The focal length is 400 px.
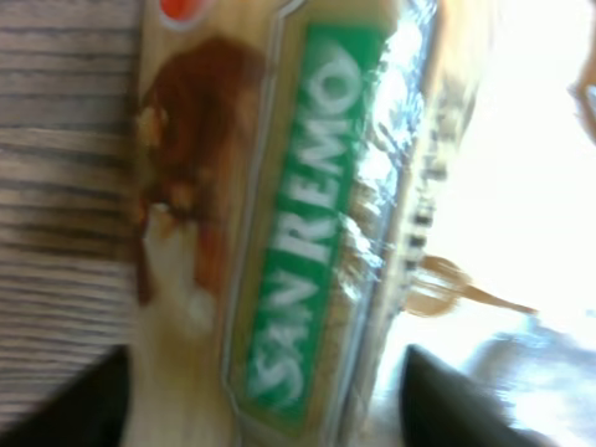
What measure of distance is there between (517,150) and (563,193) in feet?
0.074

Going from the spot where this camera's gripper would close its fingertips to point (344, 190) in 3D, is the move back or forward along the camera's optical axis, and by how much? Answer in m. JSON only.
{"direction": "back", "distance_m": 0.025}

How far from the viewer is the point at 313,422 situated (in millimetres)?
76

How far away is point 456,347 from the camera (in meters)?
0.144

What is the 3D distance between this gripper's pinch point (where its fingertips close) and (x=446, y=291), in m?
0.073

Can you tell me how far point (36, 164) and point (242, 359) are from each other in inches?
3.17

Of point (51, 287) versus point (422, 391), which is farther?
point (51, 287)

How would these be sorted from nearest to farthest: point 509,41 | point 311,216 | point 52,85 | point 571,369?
point 311,216
point 52,85
point 509,41
point 571,369

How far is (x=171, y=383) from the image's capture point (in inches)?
3.38

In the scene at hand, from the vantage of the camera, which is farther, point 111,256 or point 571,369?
point 571,369

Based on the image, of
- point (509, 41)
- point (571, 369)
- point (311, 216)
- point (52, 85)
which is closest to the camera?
point (311, 216)

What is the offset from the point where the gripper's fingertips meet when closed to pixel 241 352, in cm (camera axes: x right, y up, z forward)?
(-0.1, 1.0, -2.0)

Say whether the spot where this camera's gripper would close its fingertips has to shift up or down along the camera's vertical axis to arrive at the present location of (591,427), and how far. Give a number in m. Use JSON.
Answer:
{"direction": "down", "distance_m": 0.045}

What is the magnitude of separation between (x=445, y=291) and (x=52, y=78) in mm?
133

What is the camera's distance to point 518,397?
15.3 centimetres

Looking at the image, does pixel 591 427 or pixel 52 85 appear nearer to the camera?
pixel 52 85

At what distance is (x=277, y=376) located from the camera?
74 millimetres

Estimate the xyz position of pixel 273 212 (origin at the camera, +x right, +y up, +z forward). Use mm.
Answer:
(-4, 2, 71)

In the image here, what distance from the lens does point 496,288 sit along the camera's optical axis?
0.139 metres

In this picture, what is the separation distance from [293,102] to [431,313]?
0.319 feet

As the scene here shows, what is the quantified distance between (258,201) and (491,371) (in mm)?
121

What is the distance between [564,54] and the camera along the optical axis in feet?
0.421

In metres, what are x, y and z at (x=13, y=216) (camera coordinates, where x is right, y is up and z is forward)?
(-0.081, 0.002, 0.106)

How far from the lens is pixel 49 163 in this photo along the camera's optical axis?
0.346 feet

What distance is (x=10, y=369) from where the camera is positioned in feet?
0.384

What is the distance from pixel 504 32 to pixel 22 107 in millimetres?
137

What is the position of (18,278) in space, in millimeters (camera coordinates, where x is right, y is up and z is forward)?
(-82, -16, 111)
